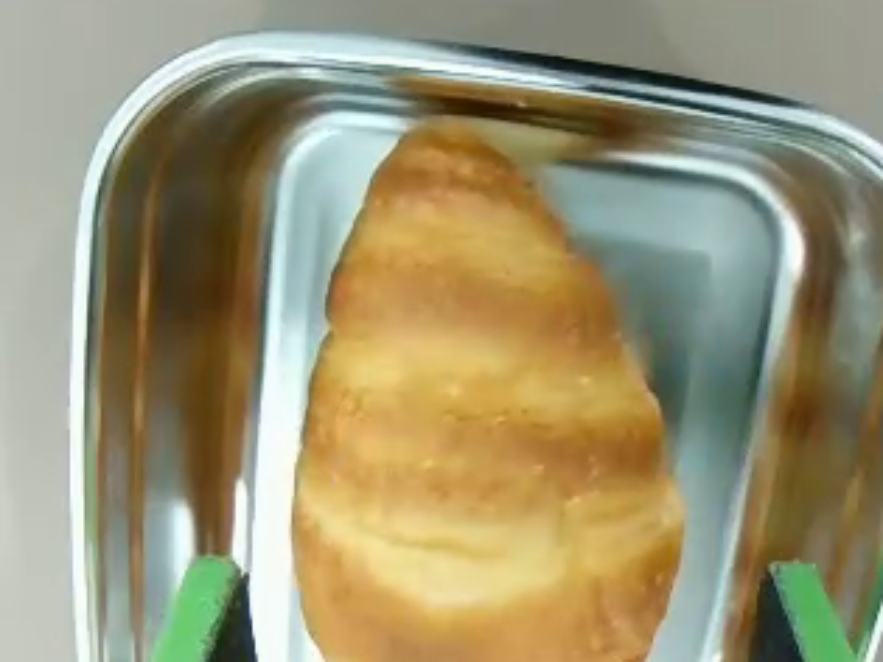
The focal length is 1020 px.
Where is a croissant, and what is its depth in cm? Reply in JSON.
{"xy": [486, 472], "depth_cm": 15.2}
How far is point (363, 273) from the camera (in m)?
0.161
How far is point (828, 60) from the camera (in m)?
0.180
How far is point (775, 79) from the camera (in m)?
0.182
